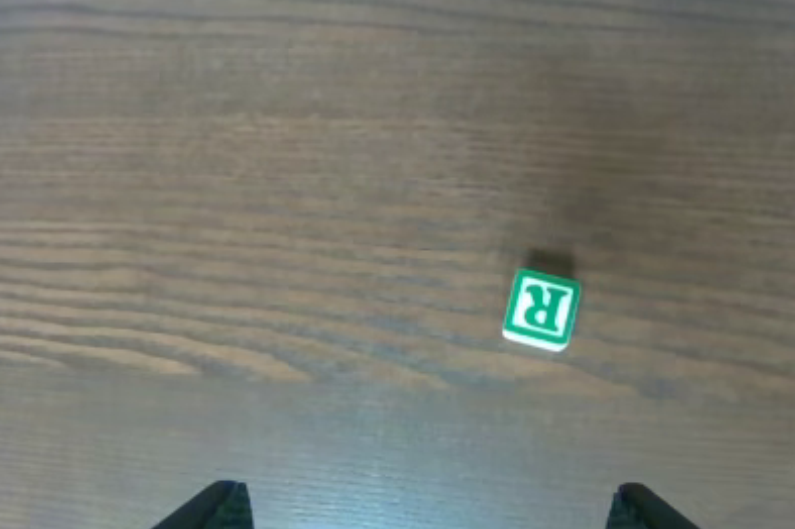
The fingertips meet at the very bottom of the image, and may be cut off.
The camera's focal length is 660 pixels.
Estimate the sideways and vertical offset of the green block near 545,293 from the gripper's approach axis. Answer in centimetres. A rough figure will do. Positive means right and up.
6, -6
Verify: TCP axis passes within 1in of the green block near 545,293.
no
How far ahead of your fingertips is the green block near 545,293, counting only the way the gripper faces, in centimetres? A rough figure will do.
19
